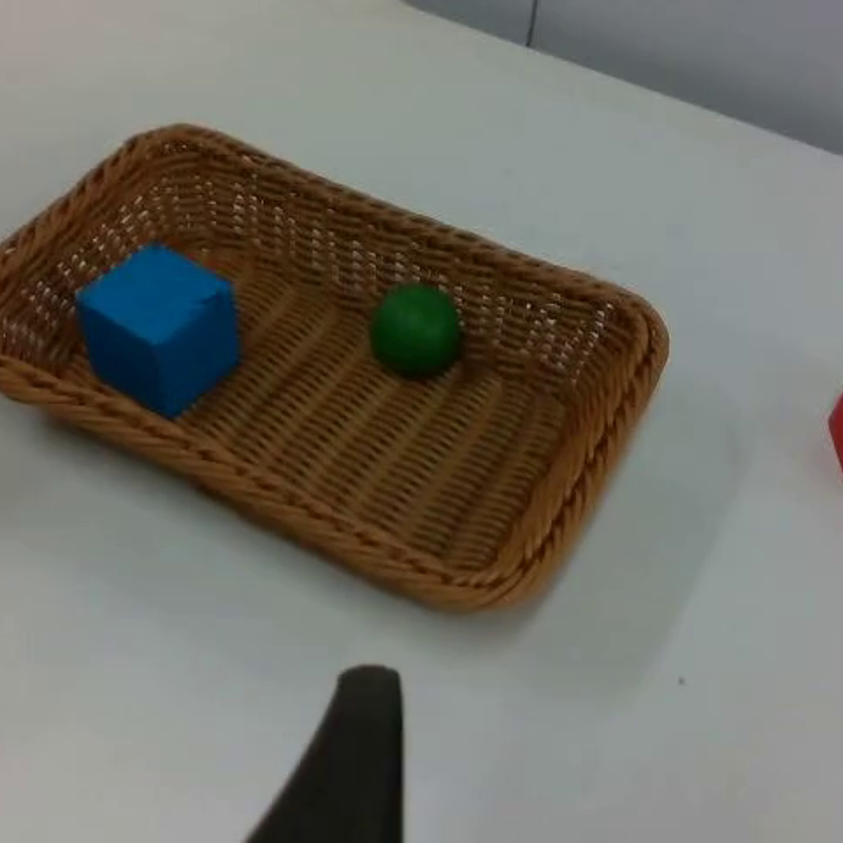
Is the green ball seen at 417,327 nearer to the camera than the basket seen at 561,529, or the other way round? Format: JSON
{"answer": "basket"}
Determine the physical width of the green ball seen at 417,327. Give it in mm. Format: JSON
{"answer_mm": 44}
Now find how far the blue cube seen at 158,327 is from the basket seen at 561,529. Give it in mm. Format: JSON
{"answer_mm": 195}
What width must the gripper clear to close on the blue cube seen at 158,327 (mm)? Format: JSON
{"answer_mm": 76}
